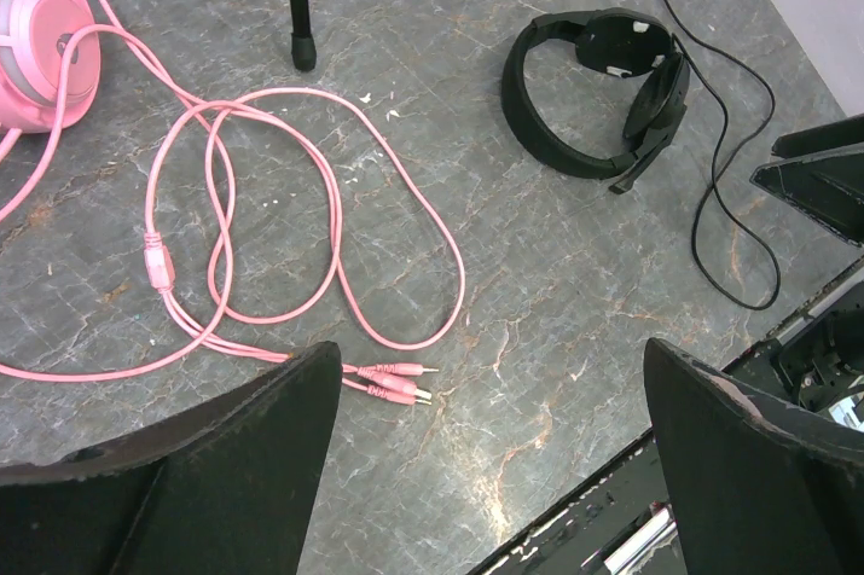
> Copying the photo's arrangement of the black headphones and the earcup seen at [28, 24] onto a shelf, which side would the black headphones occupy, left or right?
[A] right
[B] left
A
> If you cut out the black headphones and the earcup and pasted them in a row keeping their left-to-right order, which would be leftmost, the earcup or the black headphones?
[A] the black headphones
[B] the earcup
B
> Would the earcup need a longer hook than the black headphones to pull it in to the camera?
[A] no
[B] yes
A
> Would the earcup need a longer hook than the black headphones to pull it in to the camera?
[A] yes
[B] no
B
